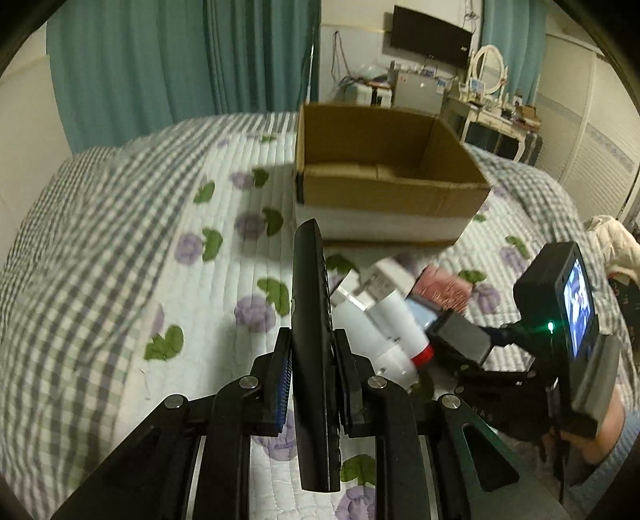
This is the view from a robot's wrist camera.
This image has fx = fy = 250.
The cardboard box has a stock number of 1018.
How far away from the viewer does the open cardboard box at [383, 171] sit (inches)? 15.2
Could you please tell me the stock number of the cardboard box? It is 1018.
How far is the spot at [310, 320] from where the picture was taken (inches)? 4.3
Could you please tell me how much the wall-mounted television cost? I'm sorry, but I can't tell its price from a photo.
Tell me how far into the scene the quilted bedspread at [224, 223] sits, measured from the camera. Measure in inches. 11.9
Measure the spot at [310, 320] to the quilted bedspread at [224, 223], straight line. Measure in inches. 9.4
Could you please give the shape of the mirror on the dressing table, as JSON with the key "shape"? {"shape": "oval"}
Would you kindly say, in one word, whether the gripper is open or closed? Closed
